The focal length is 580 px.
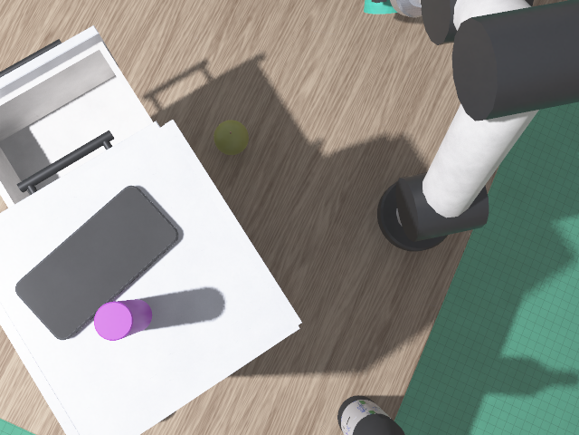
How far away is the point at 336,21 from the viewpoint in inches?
44.03

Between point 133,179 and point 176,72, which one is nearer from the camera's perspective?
point 133,179

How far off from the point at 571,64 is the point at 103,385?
1.740ft

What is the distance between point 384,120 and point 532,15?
0.546 metres

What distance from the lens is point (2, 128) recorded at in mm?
762

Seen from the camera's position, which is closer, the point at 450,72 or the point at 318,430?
the point at 318,430

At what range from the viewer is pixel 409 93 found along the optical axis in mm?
1110

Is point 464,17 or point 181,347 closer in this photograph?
point 181,347

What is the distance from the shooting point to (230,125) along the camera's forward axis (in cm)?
102.4

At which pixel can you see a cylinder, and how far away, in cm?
(122, 319), 45.0 cm

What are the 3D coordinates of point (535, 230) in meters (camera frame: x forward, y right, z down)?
(1.744, 0.739, 0.039)

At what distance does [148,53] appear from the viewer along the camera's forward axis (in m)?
1.086

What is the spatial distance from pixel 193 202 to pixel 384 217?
55.5 cm

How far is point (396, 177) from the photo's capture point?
1.089 m

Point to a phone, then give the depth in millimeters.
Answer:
(96, 262), 533 millimeters

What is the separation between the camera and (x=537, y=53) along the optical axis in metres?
0.544

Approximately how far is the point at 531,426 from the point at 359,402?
95.4 centimetres

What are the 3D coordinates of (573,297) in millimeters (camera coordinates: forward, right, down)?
(1727, 845, 239)

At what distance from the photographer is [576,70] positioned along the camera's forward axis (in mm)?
554
